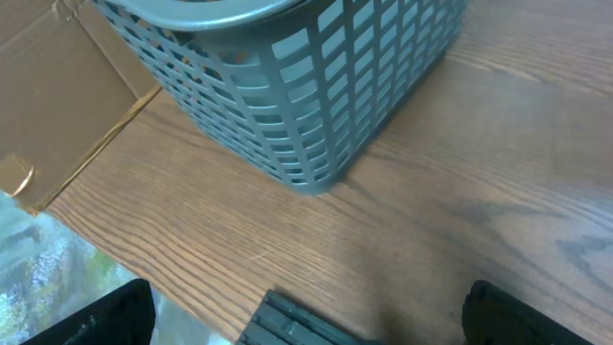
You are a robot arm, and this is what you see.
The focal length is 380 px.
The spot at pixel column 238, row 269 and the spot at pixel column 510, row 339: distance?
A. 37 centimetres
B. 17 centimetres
A
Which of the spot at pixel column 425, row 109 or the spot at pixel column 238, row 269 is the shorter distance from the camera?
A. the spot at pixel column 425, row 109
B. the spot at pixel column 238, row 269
B
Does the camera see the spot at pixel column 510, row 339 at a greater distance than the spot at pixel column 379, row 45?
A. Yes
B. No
B
